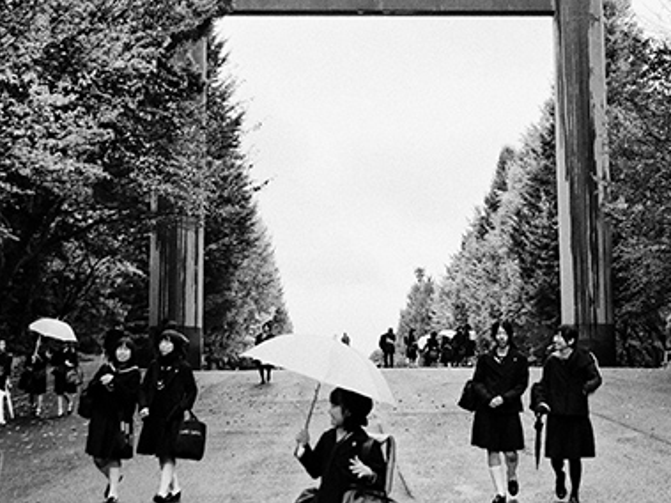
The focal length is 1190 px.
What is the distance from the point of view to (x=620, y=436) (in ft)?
47.9

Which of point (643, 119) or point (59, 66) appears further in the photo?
point (643, 119)

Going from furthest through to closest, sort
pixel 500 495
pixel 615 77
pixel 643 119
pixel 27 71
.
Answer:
pixel 615 77 > pixel 643 119 > pixel 27 71 > pixel 500 495

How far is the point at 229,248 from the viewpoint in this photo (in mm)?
43459

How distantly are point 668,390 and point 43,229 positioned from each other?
12750 millimetres

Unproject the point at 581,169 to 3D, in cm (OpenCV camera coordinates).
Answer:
(663, -223, 3202)

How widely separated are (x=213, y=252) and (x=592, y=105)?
15621 millimetres

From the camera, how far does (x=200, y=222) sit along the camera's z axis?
98.8 ft

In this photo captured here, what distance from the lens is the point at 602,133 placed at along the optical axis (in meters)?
32.4

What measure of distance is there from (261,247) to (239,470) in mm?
49259

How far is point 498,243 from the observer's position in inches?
2469

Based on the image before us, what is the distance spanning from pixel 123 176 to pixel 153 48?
8.95 feet

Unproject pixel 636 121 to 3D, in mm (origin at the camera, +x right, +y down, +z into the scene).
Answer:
(7679, -3323, 30210)

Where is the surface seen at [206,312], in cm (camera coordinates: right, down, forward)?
(-485, 227, 4517)

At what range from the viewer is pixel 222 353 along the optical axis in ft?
172

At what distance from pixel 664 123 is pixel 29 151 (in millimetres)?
14400

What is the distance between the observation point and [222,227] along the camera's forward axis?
38.9m

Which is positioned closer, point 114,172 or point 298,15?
point 114,172

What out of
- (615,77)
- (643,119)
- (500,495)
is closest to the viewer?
(500,495)

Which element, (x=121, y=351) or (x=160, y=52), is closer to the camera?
(x=121, y=351)

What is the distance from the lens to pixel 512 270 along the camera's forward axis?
55849mm

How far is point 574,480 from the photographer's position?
9734 millimetres

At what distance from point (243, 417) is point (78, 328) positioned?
715 inches
